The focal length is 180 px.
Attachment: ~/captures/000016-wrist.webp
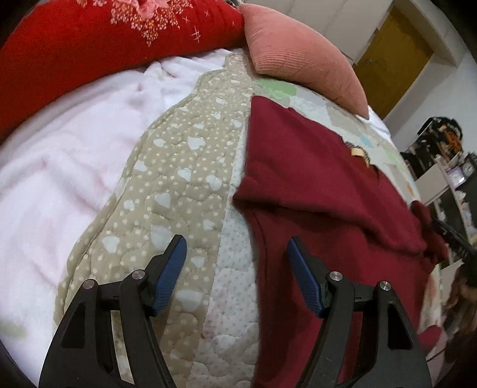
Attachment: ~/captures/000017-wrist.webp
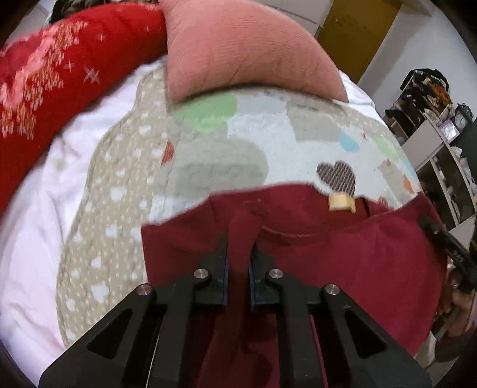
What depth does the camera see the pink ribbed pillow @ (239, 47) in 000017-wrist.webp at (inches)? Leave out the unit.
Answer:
7.8
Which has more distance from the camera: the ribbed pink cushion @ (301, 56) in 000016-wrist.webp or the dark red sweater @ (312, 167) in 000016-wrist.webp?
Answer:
ribbed pink cushion
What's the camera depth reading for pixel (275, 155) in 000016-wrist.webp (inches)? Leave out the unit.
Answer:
6.3
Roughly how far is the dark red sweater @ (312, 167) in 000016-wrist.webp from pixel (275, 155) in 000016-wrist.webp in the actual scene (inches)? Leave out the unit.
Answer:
1.7
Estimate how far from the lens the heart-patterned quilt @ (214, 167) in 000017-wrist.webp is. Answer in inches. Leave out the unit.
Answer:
7.8
